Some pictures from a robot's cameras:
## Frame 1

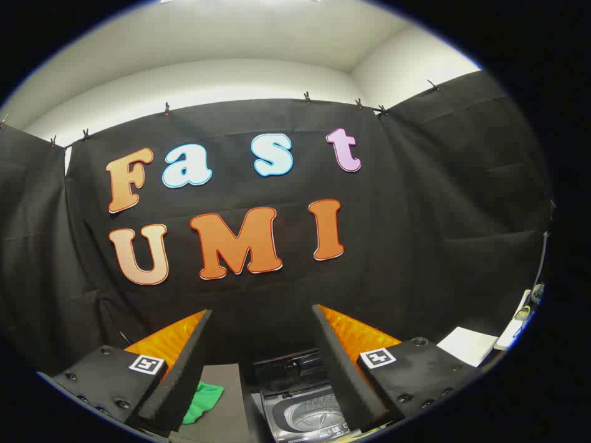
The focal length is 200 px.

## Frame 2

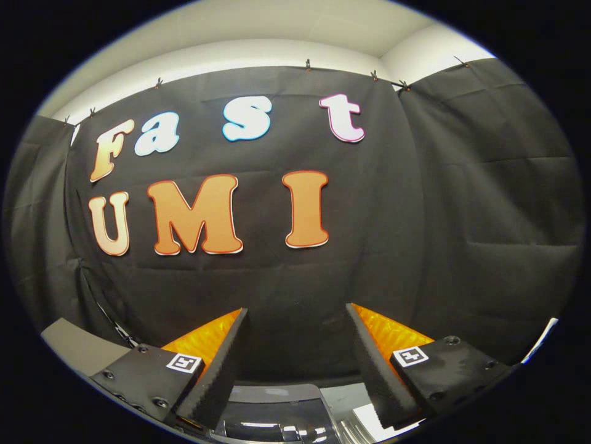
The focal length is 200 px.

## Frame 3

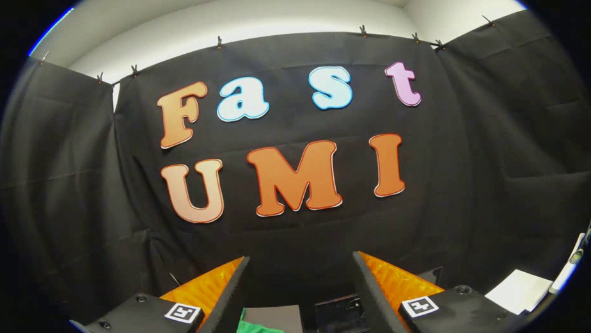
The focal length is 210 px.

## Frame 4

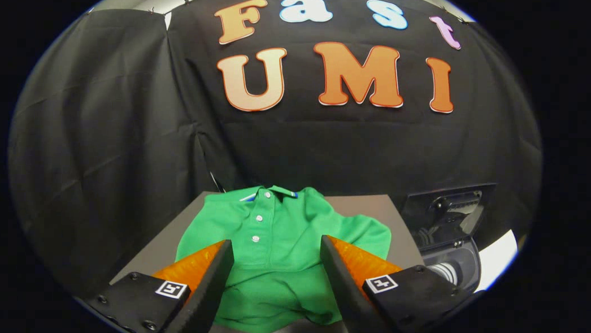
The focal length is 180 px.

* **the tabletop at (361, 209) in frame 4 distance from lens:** 12.3 inches
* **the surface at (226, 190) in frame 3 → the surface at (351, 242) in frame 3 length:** 25.7 inches
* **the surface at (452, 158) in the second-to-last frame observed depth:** 36.1 inches
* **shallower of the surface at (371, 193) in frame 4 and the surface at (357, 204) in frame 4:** The surface at (357, 204) in frame 4
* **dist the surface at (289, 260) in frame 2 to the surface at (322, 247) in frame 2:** 5.9 inches
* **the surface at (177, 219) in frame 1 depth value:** 31.8 inches
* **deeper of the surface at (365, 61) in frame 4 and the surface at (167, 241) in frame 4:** The surface at (365, 61) in frame 4
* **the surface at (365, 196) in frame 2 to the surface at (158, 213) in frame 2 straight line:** 34.0 inches
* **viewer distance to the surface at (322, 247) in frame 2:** 31.4 inches
